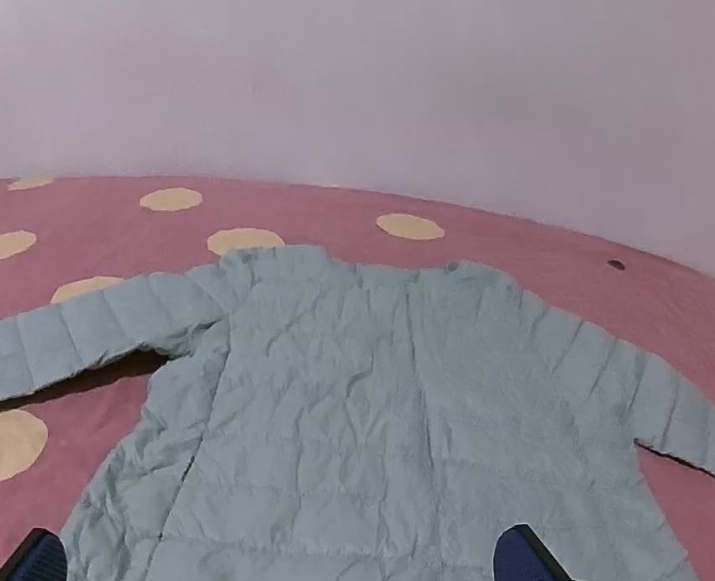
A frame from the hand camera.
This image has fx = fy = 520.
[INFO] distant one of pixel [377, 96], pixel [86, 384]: Pixel [377, 96]
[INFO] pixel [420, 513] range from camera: 34 centimeters
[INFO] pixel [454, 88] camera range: 89 centimeters
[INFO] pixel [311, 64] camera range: 89 centimeters
